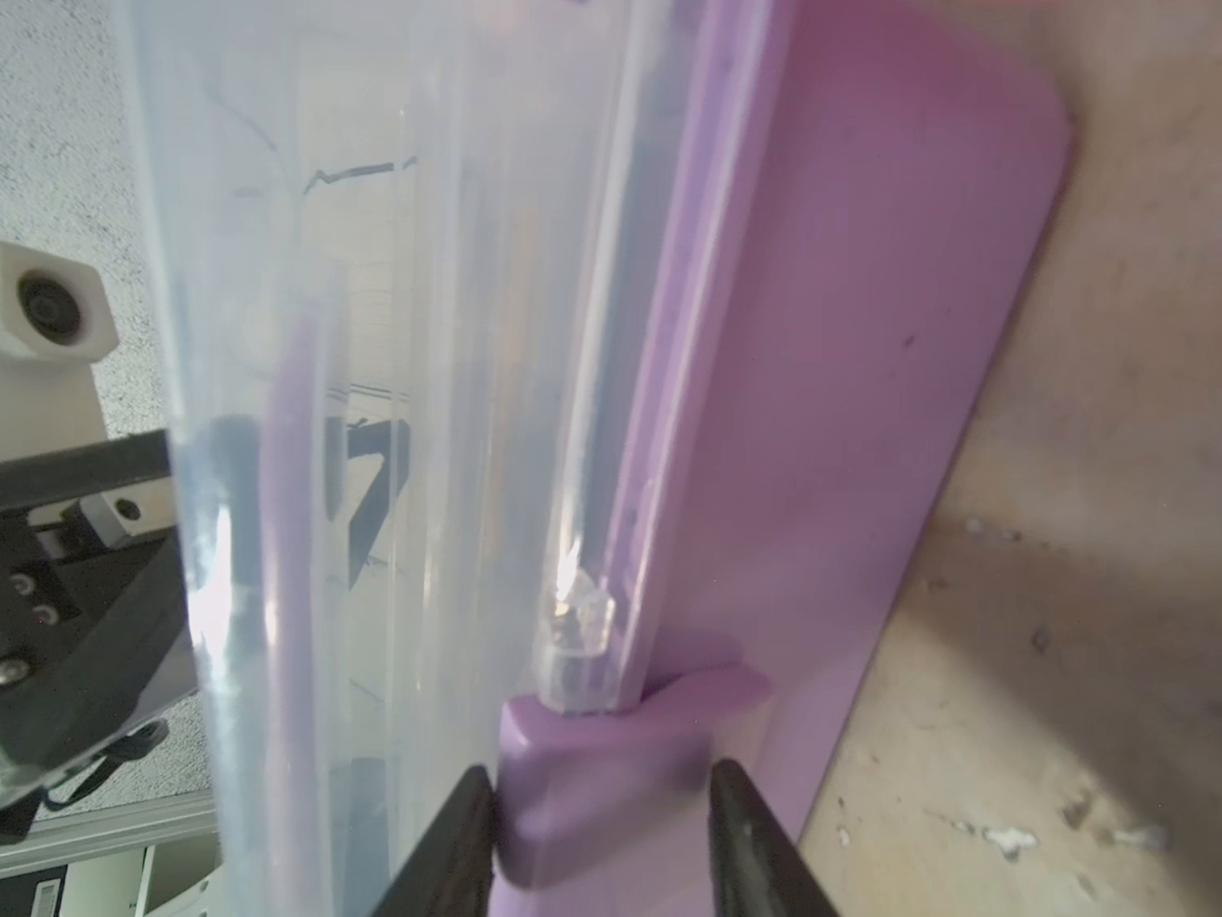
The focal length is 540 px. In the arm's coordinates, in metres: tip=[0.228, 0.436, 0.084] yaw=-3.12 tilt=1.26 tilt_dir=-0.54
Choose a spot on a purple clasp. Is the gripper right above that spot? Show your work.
Purple clasp: pixel (595, 778)
Spot straight below the gripper: (888, 707)
Gap right in the image ≈ 0.013 m (measured in the arm's xy plane; from this camera angle, the point appears left of the landing spot)
Gap up in the image ≈ 0.004 m
Image right, in the arm's axes = (cos(yaw), sin(yaw)) = (cos(-3.12), sin(-3.12)) = (-1.000, -0.022)
Image up, in the arm's axes = (-sin(yaw), cos(yaw)) = (0.022, -1.000)
Move = gap right × image right + gap up × image up = 0.013 × (-1.000, -0.022) + 0.004 × (0.022, -1.000) = (-0.013, -0.004) m
Target = tip + move = (0.228, 0.436) + (-0.013, -0.004) = (0.215, 0.432) m
Length of the move = √((-0.013)² + (-0.004)²) = 0.014 m
Lined up (within 0.02 m)? 0.014 < 0.02, so yes
